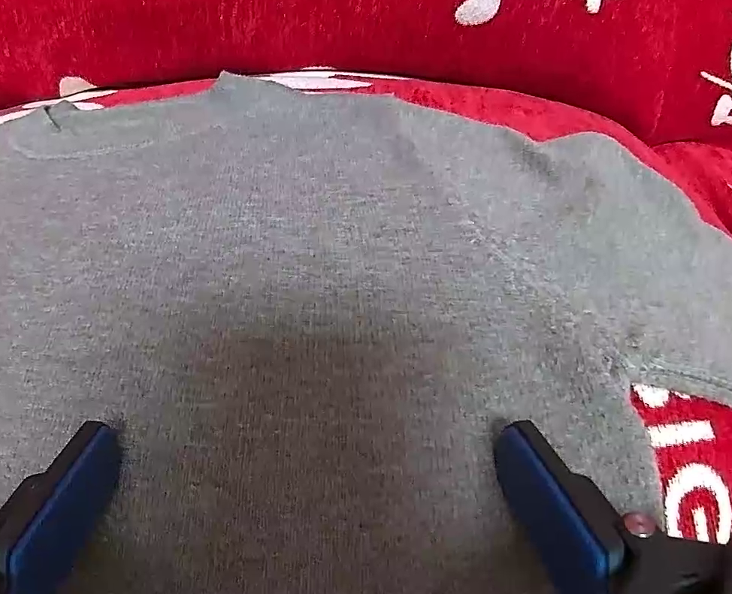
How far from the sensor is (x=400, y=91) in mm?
299

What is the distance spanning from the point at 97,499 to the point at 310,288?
87 mm

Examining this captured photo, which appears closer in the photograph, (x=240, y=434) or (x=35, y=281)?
(x=240, y=434)

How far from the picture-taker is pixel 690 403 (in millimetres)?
132

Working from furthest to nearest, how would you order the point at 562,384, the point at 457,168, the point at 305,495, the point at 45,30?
the point at 45,30 → the point at 457,168 → the point at 562,384 → the point at 305,495

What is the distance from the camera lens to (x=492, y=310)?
0.467 ft

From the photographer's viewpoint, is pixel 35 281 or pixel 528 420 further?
pixel 35 281

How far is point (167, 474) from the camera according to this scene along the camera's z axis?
3.87 inches

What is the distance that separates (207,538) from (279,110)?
0.684ft

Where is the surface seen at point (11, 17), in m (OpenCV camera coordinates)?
(-0.257, -0.215, 0.222)

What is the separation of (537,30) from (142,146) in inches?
11.02

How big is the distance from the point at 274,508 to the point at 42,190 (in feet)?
0.603

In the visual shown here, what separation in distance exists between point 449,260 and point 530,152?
0.332ft

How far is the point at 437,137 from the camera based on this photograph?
217 mm

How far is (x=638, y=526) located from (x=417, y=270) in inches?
4.11

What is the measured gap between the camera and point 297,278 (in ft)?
0.479

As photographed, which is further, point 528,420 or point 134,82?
point 134,82

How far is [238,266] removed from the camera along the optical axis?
0.148 metres

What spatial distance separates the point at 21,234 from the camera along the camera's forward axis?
0.153m

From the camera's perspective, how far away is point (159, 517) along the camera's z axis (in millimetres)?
91

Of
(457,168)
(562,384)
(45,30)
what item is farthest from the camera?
(45,30)

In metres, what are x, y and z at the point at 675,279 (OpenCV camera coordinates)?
(0.133, -0.007, 0.166)

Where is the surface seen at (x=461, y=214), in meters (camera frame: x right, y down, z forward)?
(0.037, -0.032, 0.176)
